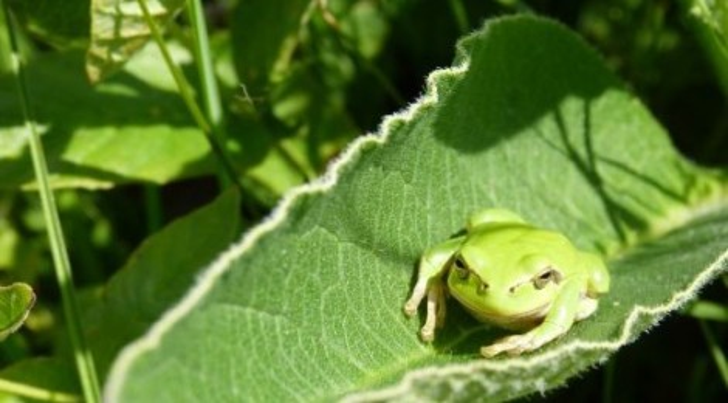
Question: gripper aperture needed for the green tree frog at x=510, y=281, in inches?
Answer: 0.8 inches

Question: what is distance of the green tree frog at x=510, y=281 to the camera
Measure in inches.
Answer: 7.7 inches

